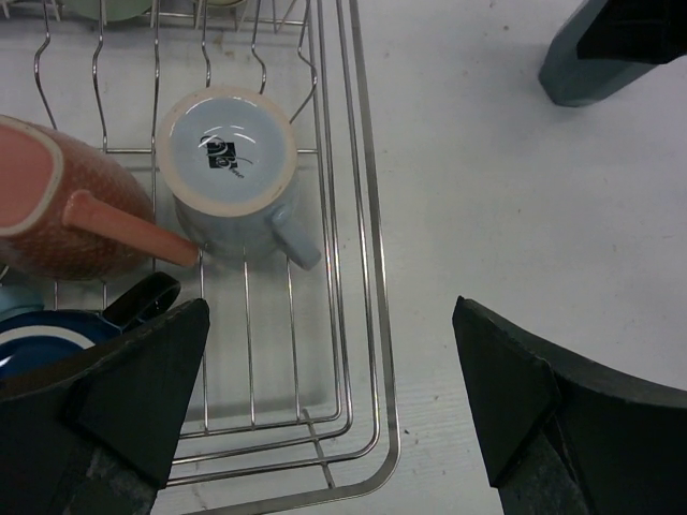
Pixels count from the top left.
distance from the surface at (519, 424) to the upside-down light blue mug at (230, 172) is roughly 16.8 cm
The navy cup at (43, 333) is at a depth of 18.1 cm.
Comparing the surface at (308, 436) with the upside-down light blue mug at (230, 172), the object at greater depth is the surface at (308, 436).
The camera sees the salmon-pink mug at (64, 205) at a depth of 17.9 cm.
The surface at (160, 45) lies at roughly 32.6 cm from the camera.
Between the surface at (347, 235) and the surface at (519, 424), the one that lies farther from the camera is the surface at (347, 235).
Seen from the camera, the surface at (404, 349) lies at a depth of 32.8 cm.
